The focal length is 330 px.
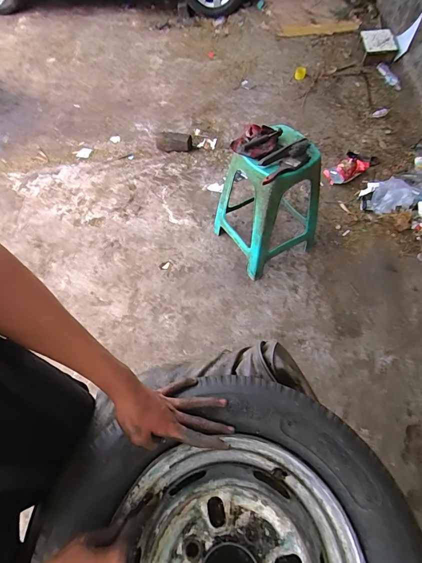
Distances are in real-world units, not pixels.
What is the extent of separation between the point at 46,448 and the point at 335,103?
221.9cm

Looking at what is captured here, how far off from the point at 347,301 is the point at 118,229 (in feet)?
3.452

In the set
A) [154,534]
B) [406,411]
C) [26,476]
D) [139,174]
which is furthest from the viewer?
[139,174]

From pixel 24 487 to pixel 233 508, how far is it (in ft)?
0.865

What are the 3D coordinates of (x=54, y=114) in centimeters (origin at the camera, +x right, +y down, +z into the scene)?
(-107.2, -114.4, 227.6)

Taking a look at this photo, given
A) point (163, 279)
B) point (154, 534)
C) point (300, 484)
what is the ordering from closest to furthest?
point (154, 534) < point (300, 484) < point (163, 279)

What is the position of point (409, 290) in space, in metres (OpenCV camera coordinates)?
(0.799, 0.035, 1.334)

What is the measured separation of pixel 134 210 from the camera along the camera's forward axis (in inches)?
63.32

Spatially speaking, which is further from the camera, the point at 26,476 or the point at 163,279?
the point at 163,279

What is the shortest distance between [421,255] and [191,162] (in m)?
1.205

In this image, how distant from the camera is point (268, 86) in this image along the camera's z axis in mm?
2169

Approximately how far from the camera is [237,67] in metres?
2.199

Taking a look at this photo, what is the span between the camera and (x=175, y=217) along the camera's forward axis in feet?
5.171

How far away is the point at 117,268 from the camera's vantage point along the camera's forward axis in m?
1.425

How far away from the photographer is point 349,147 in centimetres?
182.1

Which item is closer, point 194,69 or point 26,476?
point 26,476

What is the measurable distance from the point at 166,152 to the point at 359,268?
4.215ft

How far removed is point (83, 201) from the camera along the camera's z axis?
65.55 inches

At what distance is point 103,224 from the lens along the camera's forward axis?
1564 mm

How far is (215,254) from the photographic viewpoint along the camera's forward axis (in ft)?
4.759

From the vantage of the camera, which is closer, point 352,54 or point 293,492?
point 293,492

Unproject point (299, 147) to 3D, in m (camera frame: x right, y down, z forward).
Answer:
(0.283, -0.428, 1.058)

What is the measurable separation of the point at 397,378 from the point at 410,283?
401 mm
